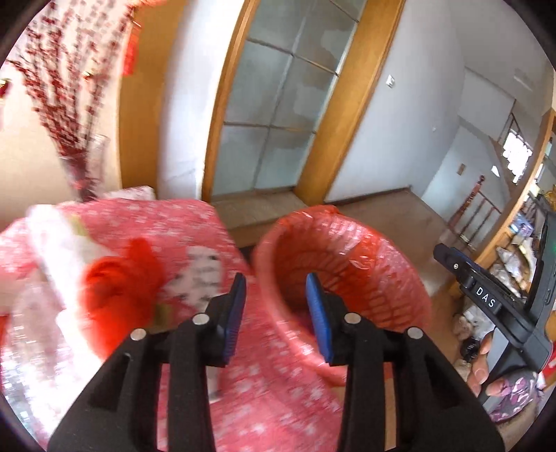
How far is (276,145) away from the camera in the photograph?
1429 mm

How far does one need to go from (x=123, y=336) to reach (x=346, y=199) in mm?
2046

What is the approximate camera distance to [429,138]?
2406 millimetres

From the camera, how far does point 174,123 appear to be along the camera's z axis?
658mm

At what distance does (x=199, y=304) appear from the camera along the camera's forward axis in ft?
0.606

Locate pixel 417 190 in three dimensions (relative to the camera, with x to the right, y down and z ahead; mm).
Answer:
(2962, -775, 3744)

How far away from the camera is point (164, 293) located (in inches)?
7.10

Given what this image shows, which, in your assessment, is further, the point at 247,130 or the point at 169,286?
the point at 247,130

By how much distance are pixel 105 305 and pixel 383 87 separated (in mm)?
1742

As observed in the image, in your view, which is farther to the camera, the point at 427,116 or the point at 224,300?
the point at 427,116

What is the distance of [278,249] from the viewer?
295 mm

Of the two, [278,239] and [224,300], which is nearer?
[224,300]

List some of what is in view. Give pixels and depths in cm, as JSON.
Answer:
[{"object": "bin", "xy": [348, 278], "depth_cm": 42.2}, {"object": "white speckled paper", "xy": [203, 275], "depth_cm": 20.9}, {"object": "crumpled red scrap", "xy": [118, 282], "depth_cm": 11.8}, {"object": "pink cloth", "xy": [167, 223], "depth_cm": 25.9}]

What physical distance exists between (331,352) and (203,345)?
4.6 cm

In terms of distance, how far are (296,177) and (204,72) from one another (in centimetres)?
129.0

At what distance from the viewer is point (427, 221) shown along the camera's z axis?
266.2cm

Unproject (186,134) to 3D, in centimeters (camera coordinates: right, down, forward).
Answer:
(-34.5, -35.9, 71.7)

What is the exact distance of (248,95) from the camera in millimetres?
1045
